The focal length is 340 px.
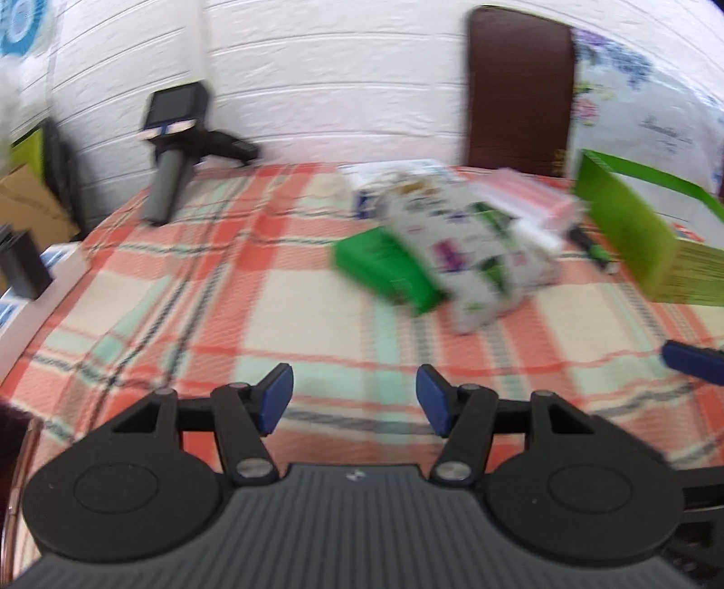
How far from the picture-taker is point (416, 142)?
450mm

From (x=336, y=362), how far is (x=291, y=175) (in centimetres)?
29.4

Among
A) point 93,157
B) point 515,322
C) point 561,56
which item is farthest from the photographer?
point 93,157

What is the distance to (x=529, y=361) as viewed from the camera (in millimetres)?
182

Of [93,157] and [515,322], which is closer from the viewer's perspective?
[515,322]

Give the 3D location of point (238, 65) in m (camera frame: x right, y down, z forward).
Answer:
(-0.163, -0.322, 0.382)

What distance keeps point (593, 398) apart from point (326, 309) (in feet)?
0.587

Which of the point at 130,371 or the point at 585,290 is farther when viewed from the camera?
the point at 585,290

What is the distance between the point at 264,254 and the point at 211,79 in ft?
1.106

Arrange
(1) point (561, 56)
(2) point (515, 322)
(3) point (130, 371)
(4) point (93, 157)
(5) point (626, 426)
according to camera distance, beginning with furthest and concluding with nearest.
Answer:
(4) point (93, 157), (1) point (561, 56), (2) point (515, 322), (3) point (130, 371), (5) point (626, 426)

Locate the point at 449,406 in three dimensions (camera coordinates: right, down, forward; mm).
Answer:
(30, 35, 98)

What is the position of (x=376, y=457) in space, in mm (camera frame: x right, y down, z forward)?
(11, 77, 144)

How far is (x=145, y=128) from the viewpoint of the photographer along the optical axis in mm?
318

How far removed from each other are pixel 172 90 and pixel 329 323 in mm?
354

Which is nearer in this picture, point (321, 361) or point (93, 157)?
point (321, 361)

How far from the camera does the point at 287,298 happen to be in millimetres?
227

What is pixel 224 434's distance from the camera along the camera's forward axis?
0.234 feet

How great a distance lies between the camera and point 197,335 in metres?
0.202

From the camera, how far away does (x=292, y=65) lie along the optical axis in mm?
385

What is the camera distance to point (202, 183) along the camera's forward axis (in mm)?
406

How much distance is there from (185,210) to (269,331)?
236 mm

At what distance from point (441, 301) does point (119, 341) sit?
0.230 metres

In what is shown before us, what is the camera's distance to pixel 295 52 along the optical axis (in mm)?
373
